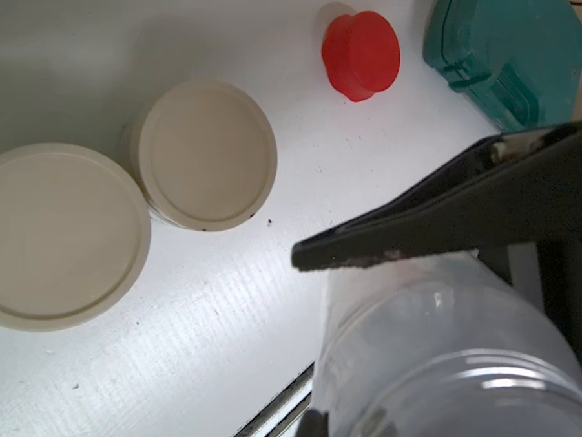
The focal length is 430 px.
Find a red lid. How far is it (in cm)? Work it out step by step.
Position in the image: (360, 41)
Endpoints: (325, 66), (398, 44)
Span in the image = sqrt((398 - 325)^2 + (66 - 44)^2) = 76 px
Real span: about 7.0 cm
Distance from the camera = focal length * real span / span in the image = 430 * 7.0 / 76 = 39.6 cm
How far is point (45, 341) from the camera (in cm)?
25.0
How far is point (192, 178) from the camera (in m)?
0.23
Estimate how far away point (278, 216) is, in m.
0.35
